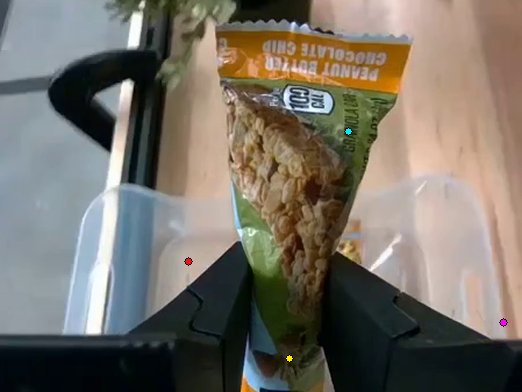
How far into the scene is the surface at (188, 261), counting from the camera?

It's 26.8 cm away.

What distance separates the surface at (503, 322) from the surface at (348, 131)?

Roughly 21.0 cm.

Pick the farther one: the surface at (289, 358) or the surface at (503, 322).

Farther: the surface at (503, 322)

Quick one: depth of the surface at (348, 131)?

Looks like 8.2 cm.

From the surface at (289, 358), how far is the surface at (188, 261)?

Around 19.1 cm, point to point.

